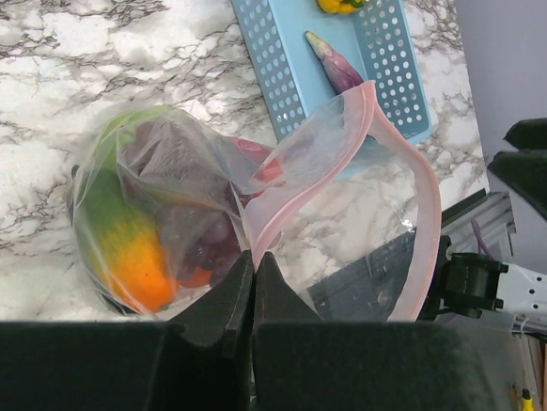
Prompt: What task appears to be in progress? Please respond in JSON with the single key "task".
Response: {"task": "handling an open clear plastic bag, apparently to pack produce items"}

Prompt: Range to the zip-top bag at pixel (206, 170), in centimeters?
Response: ~24.4 cm.

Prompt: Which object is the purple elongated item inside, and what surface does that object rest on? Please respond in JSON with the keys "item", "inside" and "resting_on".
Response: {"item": "purple elongated item", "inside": "blue perforated basket", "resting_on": "marble-patterned surface"}

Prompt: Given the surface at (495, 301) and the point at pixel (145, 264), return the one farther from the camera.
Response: The surface at (495, 301).

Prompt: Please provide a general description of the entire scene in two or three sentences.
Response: A transparent plastic bag with a pink rim is held open above a marble-patterned surface, with colorful produce-like items visible through it. A blue perforated basket holding a purple elongated item and a yellow item stands near the top of the view. Dark gripper fingers occupy the bottom edge, and other robotic hardware is visible on the right.

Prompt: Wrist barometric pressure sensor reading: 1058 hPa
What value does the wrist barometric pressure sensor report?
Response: The wrist barometric pressure sensor reports 1058 hPa.

